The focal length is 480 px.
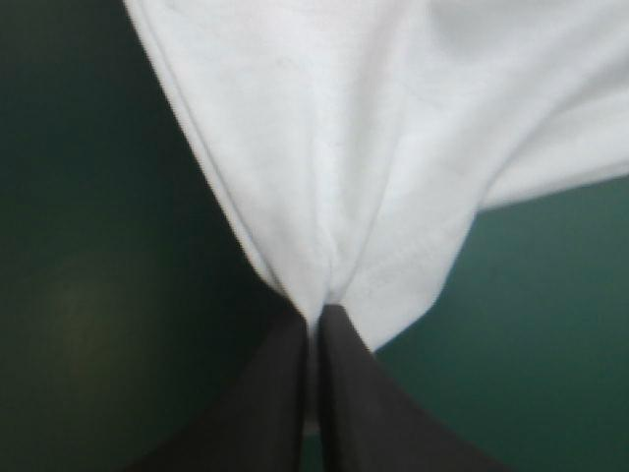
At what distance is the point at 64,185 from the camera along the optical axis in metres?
0.150

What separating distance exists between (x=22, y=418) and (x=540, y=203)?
0.569ft

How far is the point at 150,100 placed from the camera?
14.9cm

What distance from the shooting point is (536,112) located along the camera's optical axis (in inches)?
5.58

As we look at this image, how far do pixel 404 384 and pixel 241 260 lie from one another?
0.206 ft

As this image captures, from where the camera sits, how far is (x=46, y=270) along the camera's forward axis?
0.151m

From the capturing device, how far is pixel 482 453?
0.062m

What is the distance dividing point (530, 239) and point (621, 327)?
40mm

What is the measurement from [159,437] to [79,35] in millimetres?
126

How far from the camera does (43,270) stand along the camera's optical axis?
0.151 m

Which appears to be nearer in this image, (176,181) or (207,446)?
(207,446)

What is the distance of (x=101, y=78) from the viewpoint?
0.149 m

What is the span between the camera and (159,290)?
0.495 ft

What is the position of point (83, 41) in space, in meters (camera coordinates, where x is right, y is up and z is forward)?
(-0.069, 0.052, 0.149)

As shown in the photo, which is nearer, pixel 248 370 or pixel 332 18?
pixel 248 370

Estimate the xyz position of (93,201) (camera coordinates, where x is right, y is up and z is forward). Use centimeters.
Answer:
(-6.6, 0.3, 15.0)

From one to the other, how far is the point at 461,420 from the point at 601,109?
10.2 centimetres

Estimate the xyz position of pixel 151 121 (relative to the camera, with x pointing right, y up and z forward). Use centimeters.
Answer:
(-4.9, 2.8, 14.9)

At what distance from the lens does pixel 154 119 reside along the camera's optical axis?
0.490 feet

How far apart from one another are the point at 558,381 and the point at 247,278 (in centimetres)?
10.1
